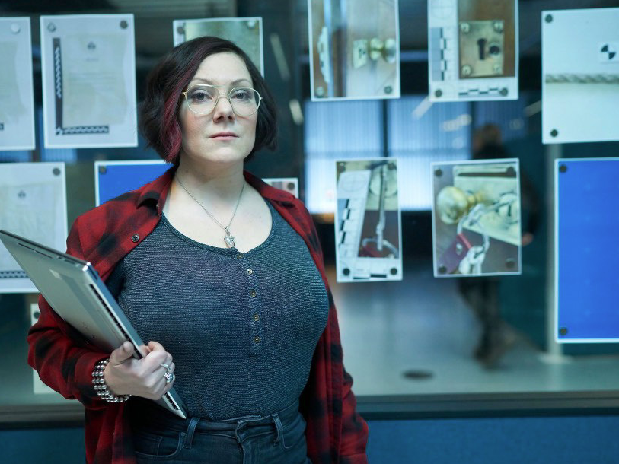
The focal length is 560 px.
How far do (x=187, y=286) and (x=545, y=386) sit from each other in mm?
1345

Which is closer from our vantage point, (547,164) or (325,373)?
(325,373)

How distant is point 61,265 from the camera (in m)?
0.85

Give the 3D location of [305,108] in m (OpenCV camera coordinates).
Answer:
(-0.01, -0.40, 1.78)

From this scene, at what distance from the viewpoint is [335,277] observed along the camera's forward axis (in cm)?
181

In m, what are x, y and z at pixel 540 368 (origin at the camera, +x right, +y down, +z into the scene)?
(0.77, 0.45, 1.85)

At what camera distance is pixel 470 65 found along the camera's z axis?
1773 mm

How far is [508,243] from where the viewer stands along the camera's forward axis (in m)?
1.81

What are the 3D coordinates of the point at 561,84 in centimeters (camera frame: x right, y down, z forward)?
(81, -47, 179)

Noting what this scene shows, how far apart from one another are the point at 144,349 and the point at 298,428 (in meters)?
0.41

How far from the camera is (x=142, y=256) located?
1091mm

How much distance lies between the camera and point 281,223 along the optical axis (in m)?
1.26

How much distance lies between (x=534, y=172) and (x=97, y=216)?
1357 millimetres

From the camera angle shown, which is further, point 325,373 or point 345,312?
point 345,312

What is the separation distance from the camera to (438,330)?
1839 millimetres

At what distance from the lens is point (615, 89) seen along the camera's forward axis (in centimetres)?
179

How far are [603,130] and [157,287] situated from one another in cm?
150

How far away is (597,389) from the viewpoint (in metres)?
1.84

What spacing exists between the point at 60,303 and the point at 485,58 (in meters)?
1.44

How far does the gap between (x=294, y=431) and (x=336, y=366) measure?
193mm

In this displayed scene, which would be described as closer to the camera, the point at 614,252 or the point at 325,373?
the point at 325,373
